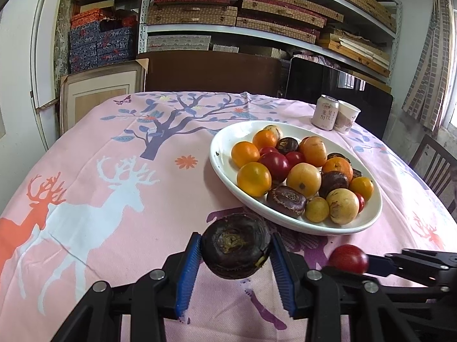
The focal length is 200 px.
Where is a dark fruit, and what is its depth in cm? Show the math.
Location: (235, 244)
Opposite edges: (200, 246), (269, 246)
Apparent size = 269 - 200 = 69 px
Real size: about 3.9 cm
Distance = focal length * real size / apparent size = 200 * 3.9 / 69 = 11.3 cm
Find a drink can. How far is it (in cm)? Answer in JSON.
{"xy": [327, 106], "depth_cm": 45.1}
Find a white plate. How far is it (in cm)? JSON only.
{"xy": [244, 131], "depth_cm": 32.5}
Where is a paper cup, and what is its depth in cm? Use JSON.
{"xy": [347, 115], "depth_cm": 45.8}
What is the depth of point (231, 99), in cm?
54.0
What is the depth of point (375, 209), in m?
0.207
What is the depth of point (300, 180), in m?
0.217
